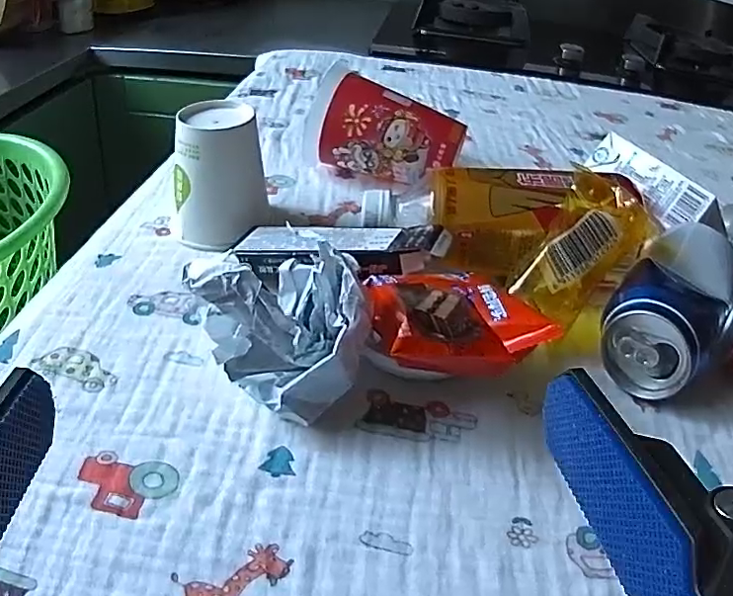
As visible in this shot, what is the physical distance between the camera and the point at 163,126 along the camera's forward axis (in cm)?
89.6

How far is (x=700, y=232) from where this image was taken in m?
0.335

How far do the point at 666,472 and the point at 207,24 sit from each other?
1053 mm

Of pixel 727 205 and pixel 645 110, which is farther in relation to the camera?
pixel 645 110

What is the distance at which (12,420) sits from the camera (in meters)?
0.089

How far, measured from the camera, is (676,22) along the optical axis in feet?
3.711

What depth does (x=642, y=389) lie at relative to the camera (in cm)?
30.6

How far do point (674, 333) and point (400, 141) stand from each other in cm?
25.1

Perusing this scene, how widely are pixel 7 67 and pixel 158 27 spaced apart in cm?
28.6

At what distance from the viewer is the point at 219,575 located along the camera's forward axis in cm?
22.0

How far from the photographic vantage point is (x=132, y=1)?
949 mm

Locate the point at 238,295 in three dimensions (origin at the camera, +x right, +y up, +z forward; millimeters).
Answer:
(-56, 1, 264)

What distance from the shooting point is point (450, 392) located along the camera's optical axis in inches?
12.29

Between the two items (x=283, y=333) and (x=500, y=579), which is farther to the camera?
(x=283, y=333)

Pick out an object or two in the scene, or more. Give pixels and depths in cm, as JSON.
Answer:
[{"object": "table", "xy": [393, 564], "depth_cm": 23.2}]

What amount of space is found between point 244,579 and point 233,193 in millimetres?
245

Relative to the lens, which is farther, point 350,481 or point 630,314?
point 630,314

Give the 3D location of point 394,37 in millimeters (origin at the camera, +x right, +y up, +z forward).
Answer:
(51, 414, 915)
